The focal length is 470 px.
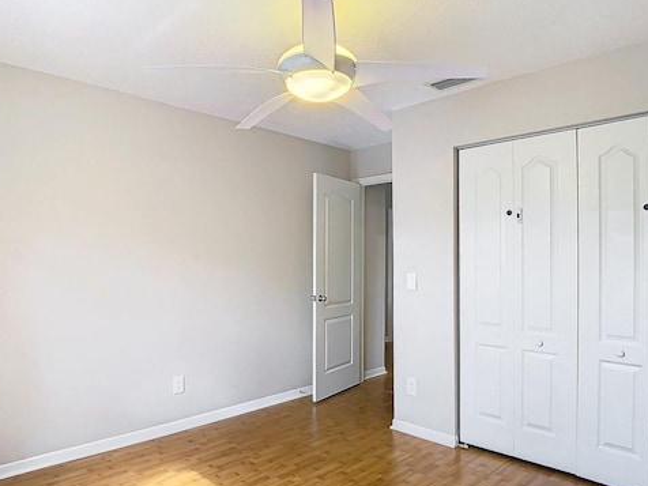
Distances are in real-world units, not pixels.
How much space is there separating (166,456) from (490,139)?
3.07m

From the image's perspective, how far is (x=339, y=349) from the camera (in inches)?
181

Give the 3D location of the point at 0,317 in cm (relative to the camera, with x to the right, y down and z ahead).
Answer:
(-195, 46, 279)

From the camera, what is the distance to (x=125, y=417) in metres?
3.29

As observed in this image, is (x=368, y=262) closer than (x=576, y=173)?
No

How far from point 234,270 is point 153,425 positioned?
139 cm

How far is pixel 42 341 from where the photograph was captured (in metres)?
2.94

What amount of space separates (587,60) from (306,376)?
3.47 m

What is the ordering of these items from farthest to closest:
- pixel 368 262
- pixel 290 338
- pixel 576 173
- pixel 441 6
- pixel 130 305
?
pixel 368 262
pixel 290 338
pixel 130 305
pixel 576 173
pixel 441 6

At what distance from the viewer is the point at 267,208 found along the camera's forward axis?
14.2 feet

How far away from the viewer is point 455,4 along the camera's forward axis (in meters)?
2.23

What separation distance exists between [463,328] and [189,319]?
211 centimetres

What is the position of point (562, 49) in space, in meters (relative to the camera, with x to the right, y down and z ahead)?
(1.34, -1.08, 2.69)

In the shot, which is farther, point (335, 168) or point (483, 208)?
point (335, 168)

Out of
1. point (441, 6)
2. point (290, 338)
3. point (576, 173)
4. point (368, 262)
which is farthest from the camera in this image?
point (368, 262)

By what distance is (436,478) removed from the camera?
8.99 ft

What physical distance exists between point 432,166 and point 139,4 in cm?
213

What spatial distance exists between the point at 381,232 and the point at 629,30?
3.52 meters

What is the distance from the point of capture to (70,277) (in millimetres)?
3079

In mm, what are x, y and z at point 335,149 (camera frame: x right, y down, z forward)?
(123, -976, 4987)

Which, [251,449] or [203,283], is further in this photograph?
[203,283]

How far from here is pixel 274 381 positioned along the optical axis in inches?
169

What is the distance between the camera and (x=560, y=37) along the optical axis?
254 cm
